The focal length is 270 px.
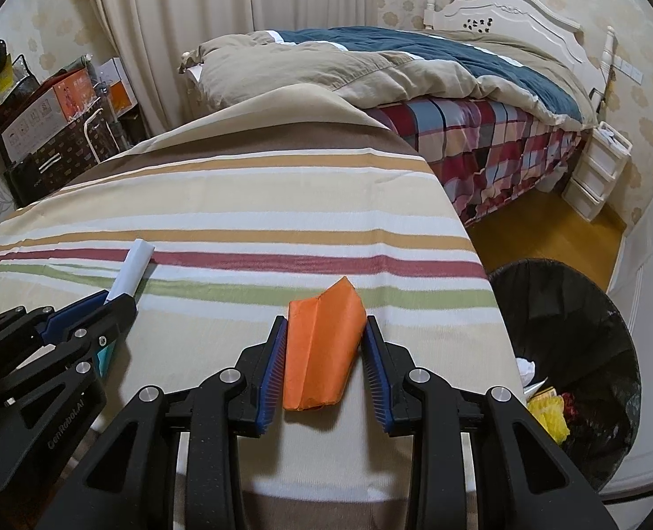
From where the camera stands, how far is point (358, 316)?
0.11 m

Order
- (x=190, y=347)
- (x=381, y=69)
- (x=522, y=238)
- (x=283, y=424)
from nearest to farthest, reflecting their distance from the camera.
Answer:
(x=283, y=424) < (x=190, y=347) < (x=381, y=69) < (x=522, y=238)

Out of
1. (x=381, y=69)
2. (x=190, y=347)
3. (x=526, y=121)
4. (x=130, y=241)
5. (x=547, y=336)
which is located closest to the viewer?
(x=190, y=347)

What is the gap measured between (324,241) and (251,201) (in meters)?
0.07

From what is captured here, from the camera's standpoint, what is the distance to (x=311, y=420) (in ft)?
0.33

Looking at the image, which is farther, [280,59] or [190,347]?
[280,59]

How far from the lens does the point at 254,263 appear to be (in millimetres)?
155

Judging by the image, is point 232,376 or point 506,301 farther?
point 506,301

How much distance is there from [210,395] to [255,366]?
0.067 feet

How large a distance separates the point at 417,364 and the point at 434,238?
8.2cm

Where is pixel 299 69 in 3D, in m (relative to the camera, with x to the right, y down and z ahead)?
(-0.036, -0.261, 0.299)

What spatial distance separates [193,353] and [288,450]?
0.07 m

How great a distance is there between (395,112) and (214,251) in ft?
1.10

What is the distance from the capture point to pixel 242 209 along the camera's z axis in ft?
0.60

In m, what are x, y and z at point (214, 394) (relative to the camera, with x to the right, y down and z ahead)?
(-0.032, 0.037, 0.066)

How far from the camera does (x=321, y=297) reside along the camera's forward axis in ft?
0.39

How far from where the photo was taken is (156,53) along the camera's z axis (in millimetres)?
1044

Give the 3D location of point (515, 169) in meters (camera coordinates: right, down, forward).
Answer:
(0.579, -0.286, 0.654)

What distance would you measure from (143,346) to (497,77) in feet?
2.25

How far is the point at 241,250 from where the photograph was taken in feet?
0.53

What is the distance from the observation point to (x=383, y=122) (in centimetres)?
34.5

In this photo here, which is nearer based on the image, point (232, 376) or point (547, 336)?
point (232, 376)

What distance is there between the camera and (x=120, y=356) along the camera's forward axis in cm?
11.6
